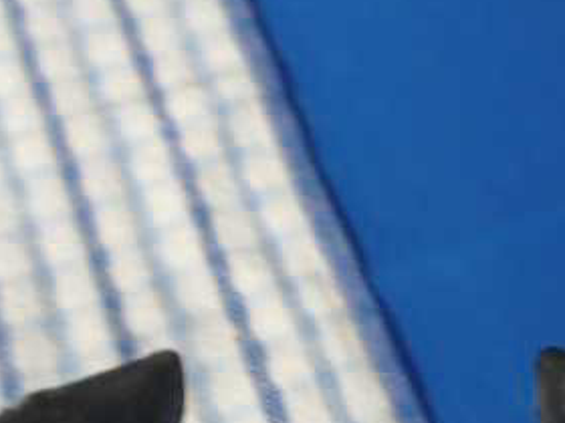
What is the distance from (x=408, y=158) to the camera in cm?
31.6

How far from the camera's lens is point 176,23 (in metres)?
0.339

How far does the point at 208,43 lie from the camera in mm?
335

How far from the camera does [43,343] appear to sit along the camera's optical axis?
0.294 m

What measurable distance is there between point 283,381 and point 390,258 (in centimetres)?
3.9

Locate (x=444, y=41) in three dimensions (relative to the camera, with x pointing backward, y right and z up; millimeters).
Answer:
(-334, 41, 43)

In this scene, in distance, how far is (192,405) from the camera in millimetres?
285

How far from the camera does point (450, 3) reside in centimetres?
34.1

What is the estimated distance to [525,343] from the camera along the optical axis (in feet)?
0.944

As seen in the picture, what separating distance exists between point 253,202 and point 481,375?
6.8cm

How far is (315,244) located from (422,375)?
0.134ft

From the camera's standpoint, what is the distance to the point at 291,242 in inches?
11.99

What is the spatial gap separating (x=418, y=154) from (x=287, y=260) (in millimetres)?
43

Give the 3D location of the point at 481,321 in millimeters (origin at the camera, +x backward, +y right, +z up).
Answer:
(-291, 45, -25)

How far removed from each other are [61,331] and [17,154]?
0.162 ft

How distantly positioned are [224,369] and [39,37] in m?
0.104

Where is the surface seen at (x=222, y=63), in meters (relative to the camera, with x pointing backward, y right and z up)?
(-0.332, -0.015, 0.037)

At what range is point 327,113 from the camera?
32.4 centimetres
